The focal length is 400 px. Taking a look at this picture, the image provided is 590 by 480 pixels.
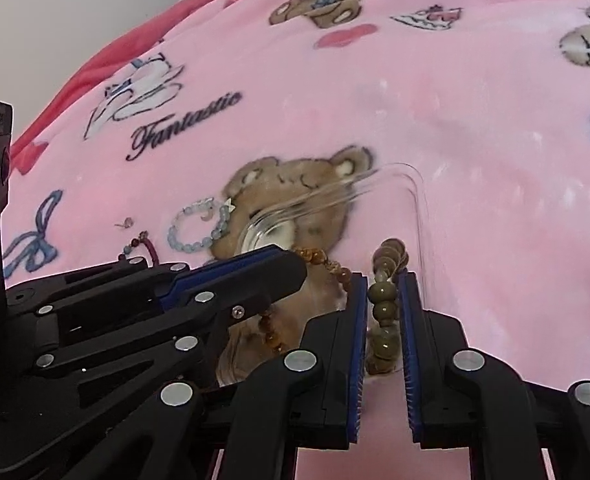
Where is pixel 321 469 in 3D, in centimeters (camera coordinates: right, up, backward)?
(0.8, -11.7, -17.8)

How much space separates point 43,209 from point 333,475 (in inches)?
18.89

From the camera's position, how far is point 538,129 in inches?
9.83

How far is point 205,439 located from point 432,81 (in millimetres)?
362

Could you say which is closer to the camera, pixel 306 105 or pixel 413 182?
pixel 413 182

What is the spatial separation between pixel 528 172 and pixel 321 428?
9.25 inches

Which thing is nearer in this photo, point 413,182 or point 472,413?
point 472,413

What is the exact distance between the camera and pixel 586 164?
21.4 centimetres

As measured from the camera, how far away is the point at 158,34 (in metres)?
0.783

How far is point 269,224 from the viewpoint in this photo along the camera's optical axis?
0.989ft

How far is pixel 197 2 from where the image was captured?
0.842 m

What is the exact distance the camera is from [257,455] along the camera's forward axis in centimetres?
6.0

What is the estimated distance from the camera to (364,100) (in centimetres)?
36.4

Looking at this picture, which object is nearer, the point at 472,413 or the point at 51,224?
the point at 472,413

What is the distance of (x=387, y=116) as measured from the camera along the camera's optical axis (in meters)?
0.337

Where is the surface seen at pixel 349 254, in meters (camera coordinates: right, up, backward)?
(0.035, -0.010, -0.258)

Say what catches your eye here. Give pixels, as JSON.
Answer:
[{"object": "green bead bracelet", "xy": [385, 317]}]

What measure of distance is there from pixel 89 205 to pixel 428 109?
0.387 meters
